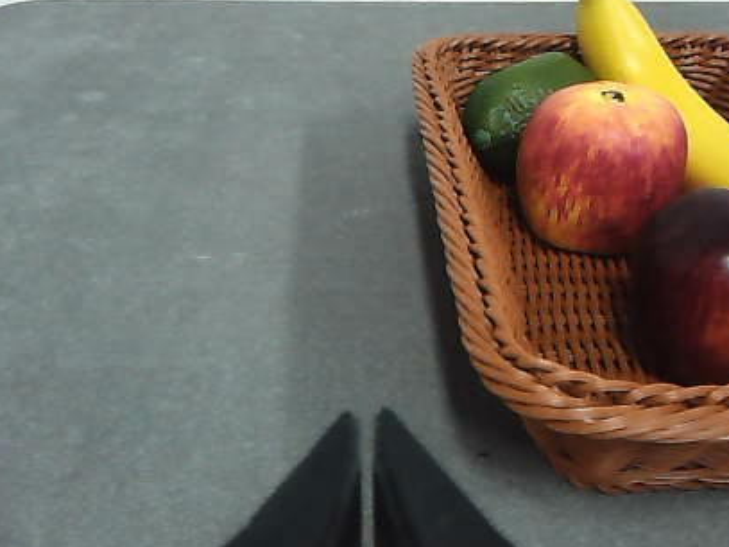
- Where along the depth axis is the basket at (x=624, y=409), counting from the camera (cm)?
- 21.0 centimetres.
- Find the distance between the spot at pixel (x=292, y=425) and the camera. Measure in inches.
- Roughly 11.2 inches.
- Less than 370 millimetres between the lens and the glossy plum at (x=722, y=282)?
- Yes
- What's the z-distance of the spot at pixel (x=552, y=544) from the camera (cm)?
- Maybe 24.8 centimetres.
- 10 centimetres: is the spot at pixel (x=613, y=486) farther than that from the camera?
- Yes
